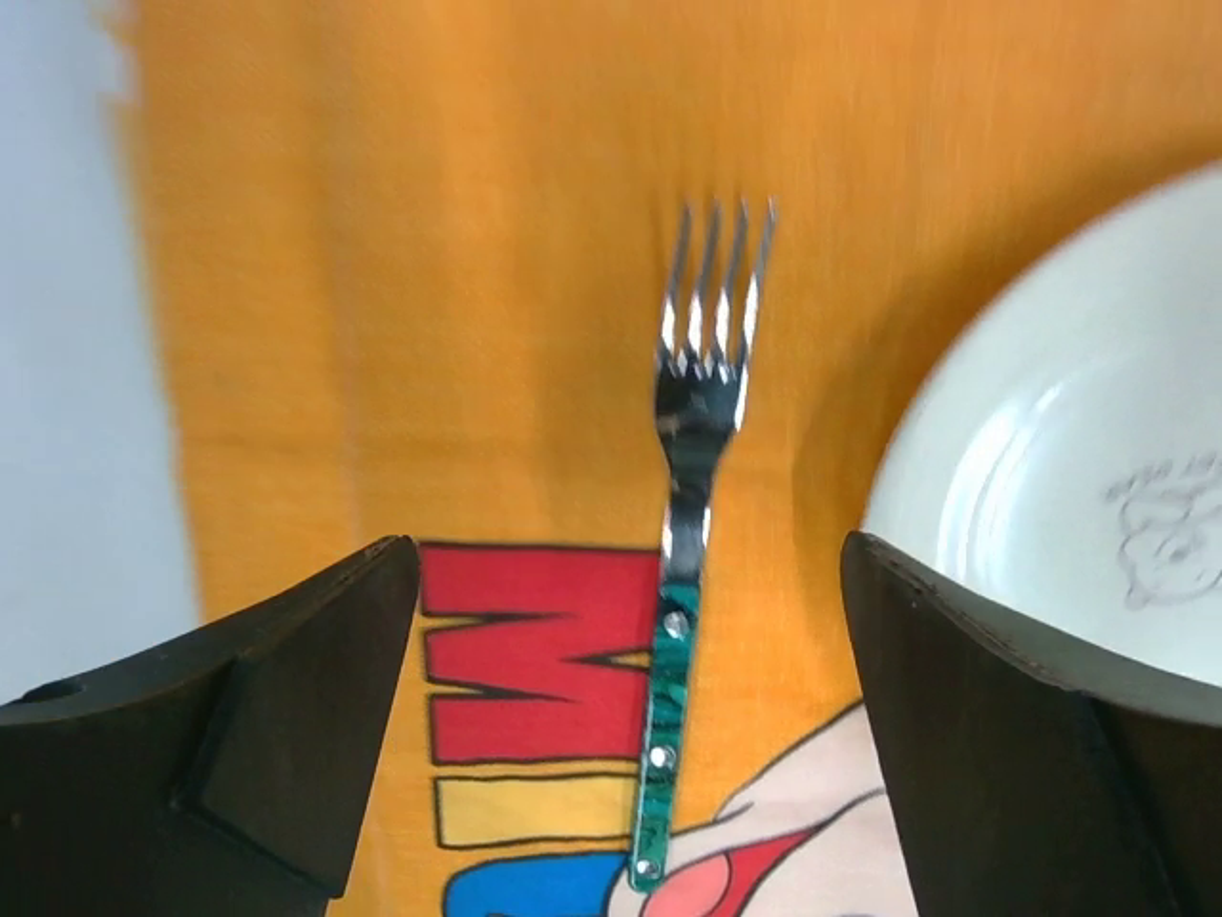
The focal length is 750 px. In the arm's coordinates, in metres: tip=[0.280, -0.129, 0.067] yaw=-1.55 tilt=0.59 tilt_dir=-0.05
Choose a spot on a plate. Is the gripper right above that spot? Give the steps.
Plate: at (1051, 476)
Where the gripper would land: (618, 474)
Offset right in the picture: about 0.117 m
Offset up in the picture: about -0.001 m
Picture right, in the arm's axes = (cos(yaw), sin(yaw)) = (cos(-1.55), sin(-1.55)) = (0.021, -1.000)
Picture up, in the arm's axes = (-sin(yaw), cos(yaw)) = (1.000, 0.021)
Move = offset right * picture right + offset up * picture up = 0.117 * (0.021, -1.000) + (-0.001) * (1.000, 0.021) = (0.001, -0.117) m
New position = tip + move = (0.280, -0.129) + (0.001, -0.117) = (0.281, -0.246) m
Length of the move = sqrt(0.001^2 + (-0.117)^2) = 0.117 m
Lined up (within 0.02 m)? 0.117 >= 0.02, so no
